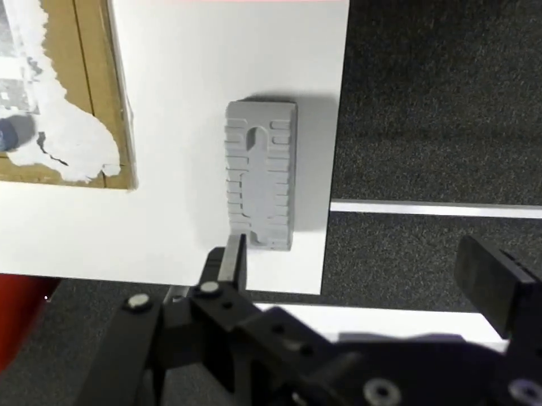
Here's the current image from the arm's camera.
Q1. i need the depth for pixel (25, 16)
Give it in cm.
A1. 31.9 cm.

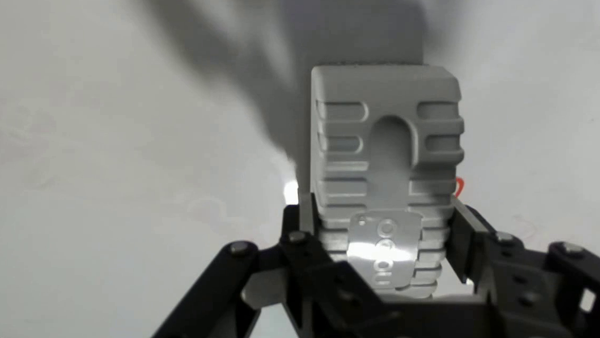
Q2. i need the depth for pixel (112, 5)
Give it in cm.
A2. 14.4 cm.

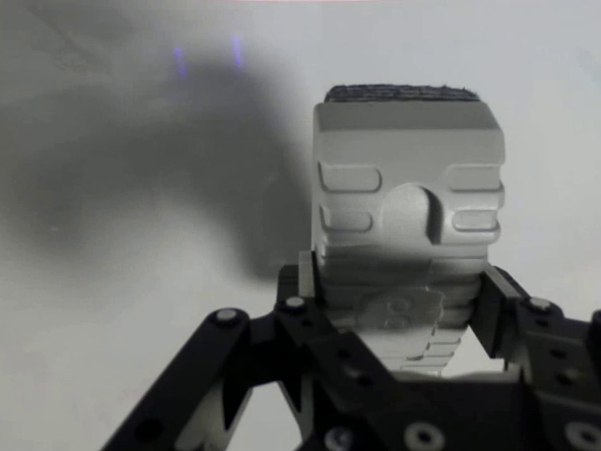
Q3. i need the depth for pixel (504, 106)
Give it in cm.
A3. 29.4 cm.

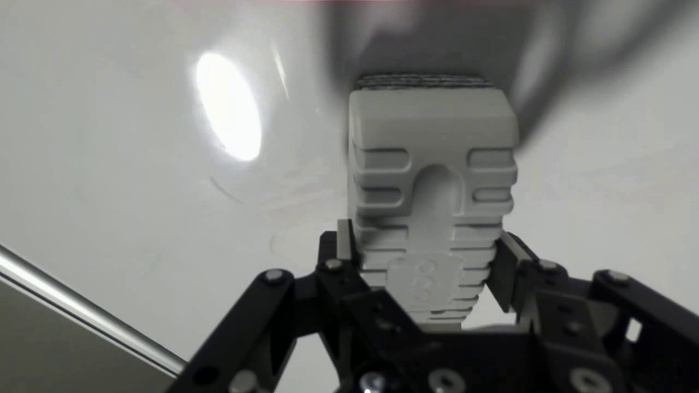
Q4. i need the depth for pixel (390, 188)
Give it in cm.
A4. 13.1 cm.

